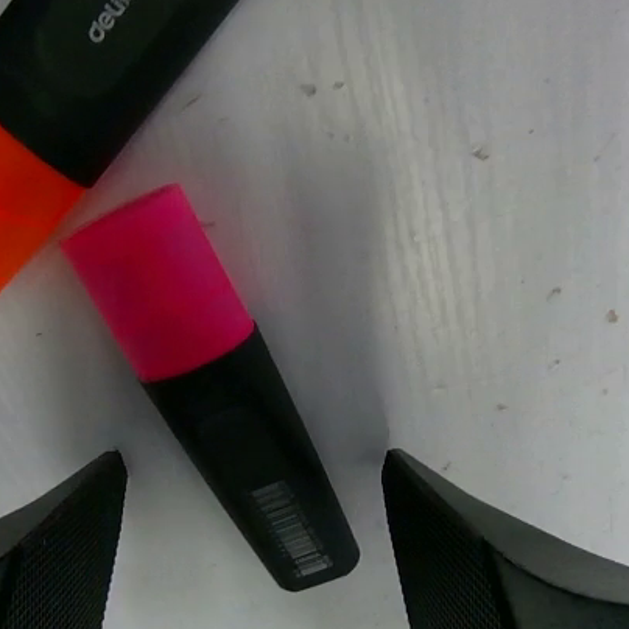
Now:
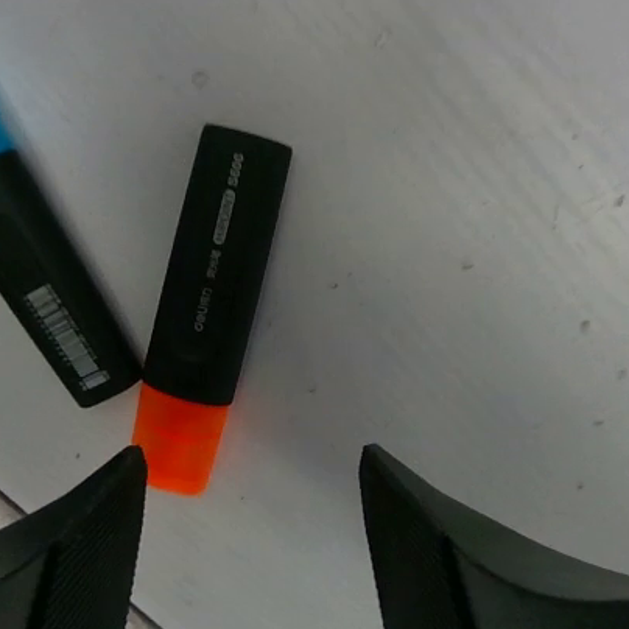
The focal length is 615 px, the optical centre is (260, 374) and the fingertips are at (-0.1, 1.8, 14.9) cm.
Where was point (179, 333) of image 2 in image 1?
[58, 28]
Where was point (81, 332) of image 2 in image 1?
out of view
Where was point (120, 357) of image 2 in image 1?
out of view
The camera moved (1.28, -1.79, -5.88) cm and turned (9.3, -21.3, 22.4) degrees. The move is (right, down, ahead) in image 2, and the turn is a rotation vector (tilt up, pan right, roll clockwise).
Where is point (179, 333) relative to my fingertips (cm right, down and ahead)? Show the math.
In image 1: (58, 28)
Lens distortion: small
Without the rotation = (58, 28) rotated by (-9.3, 21.3, -22.4) degrees = (212, 214)
Disparity in y = 214 - 333 = -119 px
Pixels from centre = 214 - 374 = -160 px
Depth = (focal length * move down - pixels from centre * move ahead) / disparity = (615 * (-1.79) - (-160) * (-5.88)) / (-119) = (-1100.85 - 940.8) / (-119) = -2041.65 / (-119) = 17.2 cm
Right of the camera = (x - centre x) * depth / focal length = (179 - 260) * 17.2 / 615 = -2.3 cm
Down from the camera = (y - centre y) * depth / focal length = (333 - 374) * 17.2 / 615 = -1.1 cm
Offset = (right, down, depth) - fingertips = (-2.3, -1.1, 17.2) - (-0.1, 1.8, 14.9) = (-2.2, -2.9, 2.3) cm
Between the fingers? no
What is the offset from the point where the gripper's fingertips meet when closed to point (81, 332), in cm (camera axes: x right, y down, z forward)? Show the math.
In image 1: out of view, so can't triangulate
Depth ~ 17.4 cm
Right of the camera = (x - centre x) * depth / focal length = (81 - 260) * 17.4 / 615 = -5.1 cm
Down from the camera = (y - centre y) * depth / focal length = (332 - 374) * 17.4 / 615 = -1.2 cm
Offset = (right, down, depth) - fingertips = (-5.1, -1.2, 17.4) - (-0.1, 1.8, 14.9) = (-5.0, -3.0, 2.5) cm
Between the fingers? no
